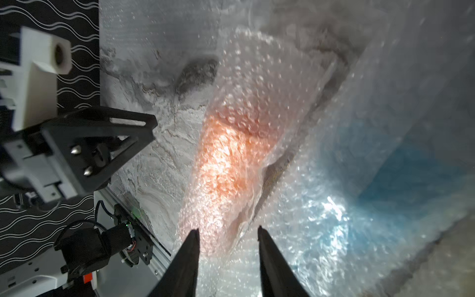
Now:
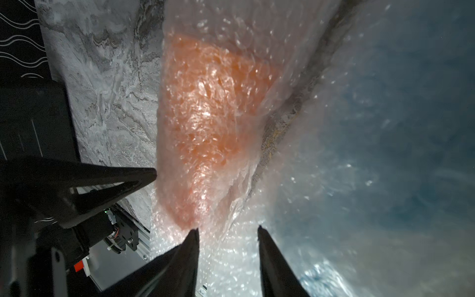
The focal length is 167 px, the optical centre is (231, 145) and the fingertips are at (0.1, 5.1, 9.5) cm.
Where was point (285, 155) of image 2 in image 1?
[275, 195]
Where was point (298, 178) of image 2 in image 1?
[283, 211]
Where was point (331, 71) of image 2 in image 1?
[311, 138]
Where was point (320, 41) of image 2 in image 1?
[303, 121]
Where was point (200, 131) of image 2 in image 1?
[223, 174]
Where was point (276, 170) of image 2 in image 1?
[270, 204]
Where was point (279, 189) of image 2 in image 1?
[272, 217]
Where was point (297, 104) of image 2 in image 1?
[290, 156]
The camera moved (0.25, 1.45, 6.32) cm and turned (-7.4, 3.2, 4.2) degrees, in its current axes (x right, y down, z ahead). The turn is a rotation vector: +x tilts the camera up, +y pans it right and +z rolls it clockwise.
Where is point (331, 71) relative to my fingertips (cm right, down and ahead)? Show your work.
Match in image 1: (311, 138)
Lens distortion: small, but non-square pixels can throw off triangulation
Depth ≈ 13.0 cm
Right of the camera ≈ 7.9 cm
Down from the camera ≈ -5.4 cm
From the fingertips = (right, down, depth) - fingertips = (7.9, -5.4, 13.0) - (0.1, 5.1, 9.5) = (7.8, -10.5, 3.5) cm
Between the fingers? no
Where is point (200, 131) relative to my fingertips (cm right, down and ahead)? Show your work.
Match in image 1: (223, 174)
Lens distortion: small, but non-square pixels can throw off triangulation
Depth ≈ 18.2 cm
Right of the camera = (x - centre x) × depth / focal length = (200 - 231) × 18.2 / 167 = -3.4 cm
Down from the camera = (y - centre y) × depth / focal length = (131 - 145) × 18.2 / 167 = -1.5 cm
From the fingertips = (right, down, depth) - fingertips = (-3.4, -1.5, 18.2) - (0.1, 5.1, 9.5) = (-3.5, -6.6, 8.7) cm
Between the fingers? no
